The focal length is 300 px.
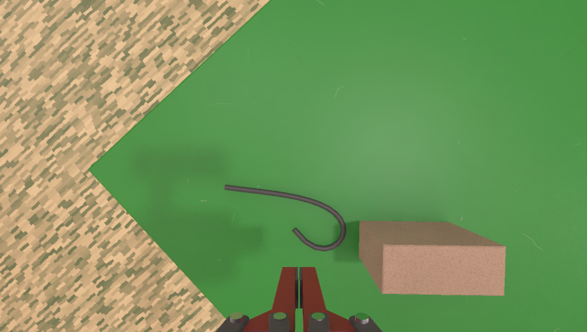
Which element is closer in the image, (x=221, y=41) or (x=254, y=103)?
(x=254, y=103)

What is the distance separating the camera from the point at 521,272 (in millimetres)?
276

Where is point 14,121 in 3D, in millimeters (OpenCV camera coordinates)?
(-973, -156, 1056)

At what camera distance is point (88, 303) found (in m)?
1.07

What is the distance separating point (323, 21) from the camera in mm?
270

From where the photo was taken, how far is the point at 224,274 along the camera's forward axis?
0.912 ft

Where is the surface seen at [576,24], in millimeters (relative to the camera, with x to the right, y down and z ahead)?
(250, -125, 268)

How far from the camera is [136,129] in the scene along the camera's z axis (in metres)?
0.27

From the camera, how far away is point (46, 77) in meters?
1.05

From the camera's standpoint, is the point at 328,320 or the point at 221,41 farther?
the point at 221,41

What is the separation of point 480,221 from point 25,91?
1.38 meters

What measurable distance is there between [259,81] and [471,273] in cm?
22.0

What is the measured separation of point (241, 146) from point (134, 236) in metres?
0.98

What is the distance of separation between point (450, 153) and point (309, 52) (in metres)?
0.16

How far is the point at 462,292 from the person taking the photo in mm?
200

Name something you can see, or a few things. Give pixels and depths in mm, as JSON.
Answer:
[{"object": "box", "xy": [431, 259], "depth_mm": 199}]

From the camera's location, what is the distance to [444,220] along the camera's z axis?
0.28 meters

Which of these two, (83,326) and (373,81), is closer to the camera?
(373,81)
